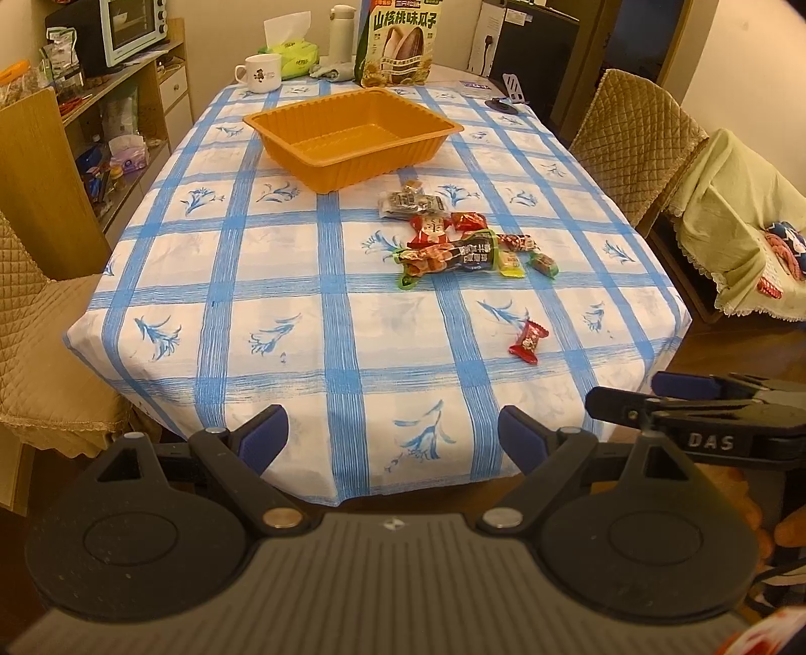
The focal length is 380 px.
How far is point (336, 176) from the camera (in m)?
0.444
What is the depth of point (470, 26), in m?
1.181
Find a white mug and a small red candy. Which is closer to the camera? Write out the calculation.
White mug: at (261, 71), depth ~ 65.3 cm
Small red candy: at (533, 333), depth ~ 34.7 cm
Comparison: 34.7 < 65.3
Closer to the camera: small red candy
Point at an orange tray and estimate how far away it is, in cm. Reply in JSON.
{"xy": [334, 142], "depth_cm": 56.2}
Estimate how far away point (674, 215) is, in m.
1.671
